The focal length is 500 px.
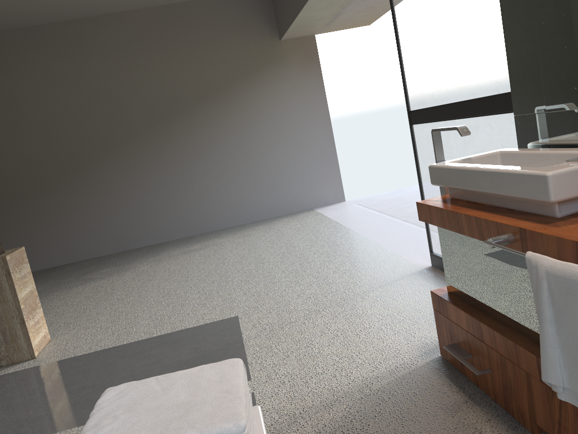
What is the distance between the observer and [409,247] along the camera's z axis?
161 inches

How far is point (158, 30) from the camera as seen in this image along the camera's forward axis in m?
6.44

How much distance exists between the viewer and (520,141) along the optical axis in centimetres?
210

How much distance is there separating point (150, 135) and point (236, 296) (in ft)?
11.8

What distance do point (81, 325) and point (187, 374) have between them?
3053 millimetres

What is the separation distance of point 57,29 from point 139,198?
7.61 ft

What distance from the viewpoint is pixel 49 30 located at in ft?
20.4

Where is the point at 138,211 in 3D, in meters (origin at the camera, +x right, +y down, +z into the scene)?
(-2.01, 0.00, 6.67)

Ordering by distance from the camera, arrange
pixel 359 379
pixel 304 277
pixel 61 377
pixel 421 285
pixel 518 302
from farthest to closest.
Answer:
pixel 304 277
pixel 421 285
pixel 61 377
pixel 359 379
pixel 518 302

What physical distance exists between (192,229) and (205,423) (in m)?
6.05

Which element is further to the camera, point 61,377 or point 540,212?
point 61,377

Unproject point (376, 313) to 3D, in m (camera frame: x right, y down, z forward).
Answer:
(0.50, 0.58, 2.86)

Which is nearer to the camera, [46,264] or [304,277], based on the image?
[304,277]

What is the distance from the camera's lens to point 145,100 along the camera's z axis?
6517 millimetres

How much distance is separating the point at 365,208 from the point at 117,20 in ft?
12.9

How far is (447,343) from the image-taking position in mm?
2136

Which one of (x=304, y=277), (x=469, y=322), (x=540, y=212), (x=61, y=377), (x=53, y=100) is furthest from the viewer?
(x=53, y=100)

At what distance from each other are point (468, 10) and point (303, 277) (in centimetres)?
276

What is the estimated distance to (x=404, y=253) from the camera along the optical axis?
394cm

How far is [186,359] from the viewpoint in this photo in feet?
9.07

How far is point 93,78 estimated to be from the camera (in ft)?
20.9

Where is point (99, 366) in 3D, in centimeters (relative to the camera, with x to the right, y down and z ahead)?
(-110, 90, 291)

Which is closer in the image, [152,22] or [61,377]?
[61,377]
